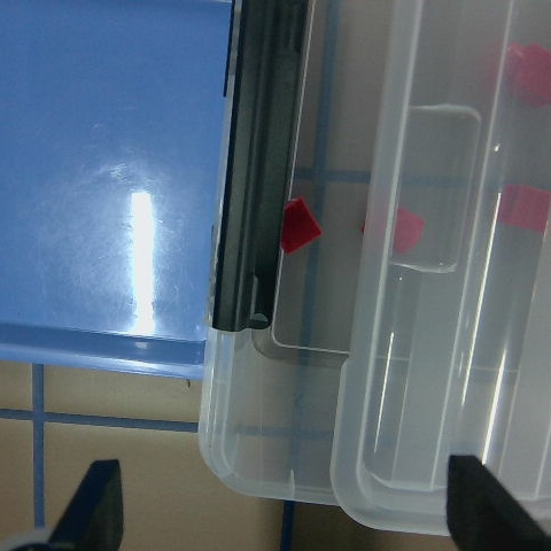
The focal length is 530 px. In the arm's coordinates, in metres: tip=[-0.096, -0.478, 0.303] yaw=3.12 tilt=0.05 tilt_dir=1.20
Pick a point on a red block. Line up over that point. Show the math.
Red block: at (300, 226)
Going straight down, the gripper lands at: (262, 287)
Error right in the image ≈ 0.027 m
Error up in the image ≈ 0.056 m
Image right, in the arm's axes = (cos(yaw), sin(yaw)) = (cos(3.12), sin(3.12)) = (-1.000, 0.022)
Image up, in the arm's axes = (-sin(yaw), cos(yaw)) = (-0.022, -1.000)
Move = error right * image right + error up * image up = 0.027 * (-1.000, 0.022) + 0.056 * (-0.022, -1.000) = (-0.028, -0.055) m
Target = tip + move = (-0.096, -0.478) + (-0.028, -0.055) = (-0.124, -0.533) m
Distance to move = sqrt((-0.028)^2 + (-0.055)^2) = 0.062 m
Lined up already (within 0.02 m)? 0.062 >= 0.02, so no
